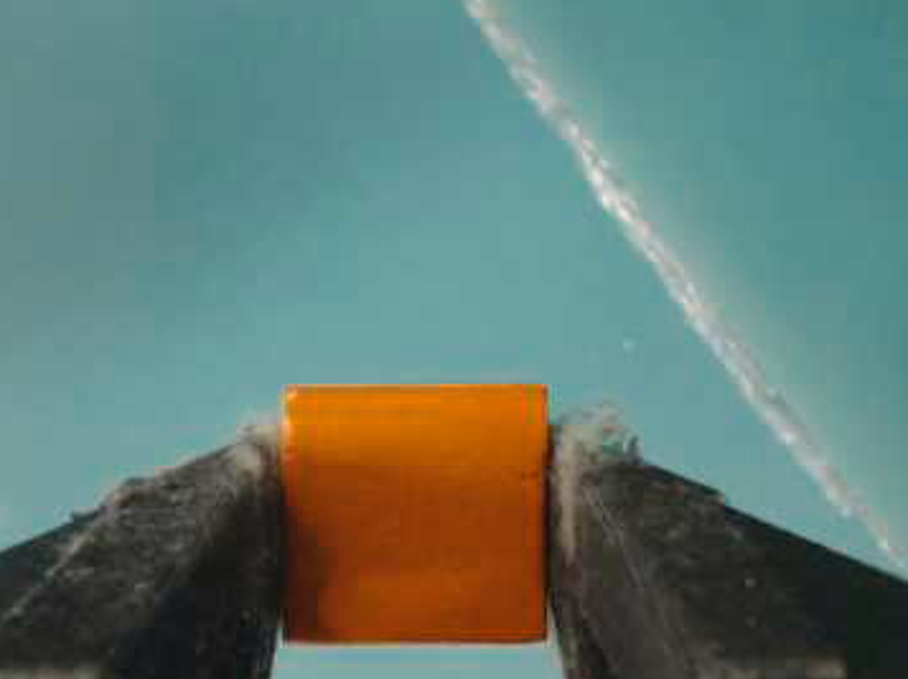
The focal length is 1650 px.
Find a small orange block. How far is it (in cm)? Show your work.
Position in the image: (418, 512)
Endpoints: (286, 514), (545, 514)
Span in the image = 545 - 286 = 259 px
Real span ≈ 2.2 cm
Depth = focal length · real span / span in the image = 1650 · 2.2 / 259 = 14.0 cm
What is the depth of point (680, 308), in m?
0.318
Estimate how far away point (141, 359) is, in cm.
31.4
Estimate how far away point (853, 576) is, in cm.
11.0
